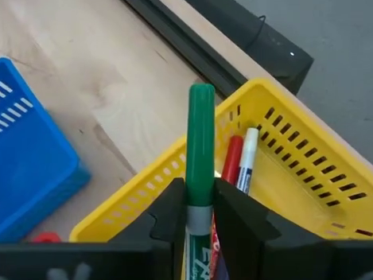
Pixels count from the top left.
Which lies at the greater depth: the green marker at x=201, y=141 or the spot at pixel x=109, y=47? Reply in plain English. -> Checking the green marker at x=201, y=141 against the spot at pixel x=109, y=47, the farther from the camera turns out to be the spot at pixel x=109, y=47.
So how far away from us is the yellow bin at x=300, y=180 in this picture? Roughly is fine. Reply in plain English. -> The estimated depth of the yellow bin at x=300, y=180 from the camera is 19 centimeters.
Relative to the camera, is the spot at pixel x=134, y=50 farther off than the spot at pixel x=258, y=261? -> Yes.
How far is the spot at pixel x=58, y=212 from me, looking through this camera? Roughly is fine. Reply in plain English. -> The estimated depth of the spot at pixel x=58, y=212 from the camera is 21 centimeters.
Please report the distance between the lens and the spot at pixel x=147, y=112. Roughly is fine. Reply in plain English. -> From the viewpoint of this photo, the spot at pixel x=147, y=112 is 23 centimeters away.
